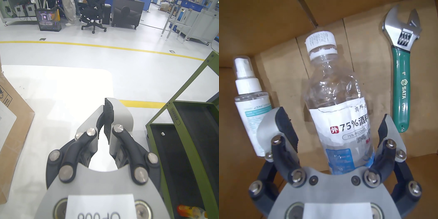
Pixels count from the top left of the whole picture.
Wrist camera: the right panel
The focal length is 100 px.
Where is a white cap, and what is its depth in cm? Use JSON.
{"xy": [321, 40], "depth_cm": 8.7}
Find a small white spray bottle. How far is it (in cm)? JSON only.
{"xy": [251, 104], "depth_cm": 12.5}
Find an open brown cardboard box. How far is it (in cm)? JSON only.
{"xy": [269, 25], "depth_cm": 8.7}
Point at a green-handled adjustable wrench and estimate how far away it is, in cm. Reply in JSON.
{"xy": [402, 82], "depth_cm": 12.2}
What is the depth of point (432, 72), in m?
0.121
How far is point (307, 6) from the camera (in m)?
0.082
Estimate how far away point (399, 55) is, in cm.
11.4
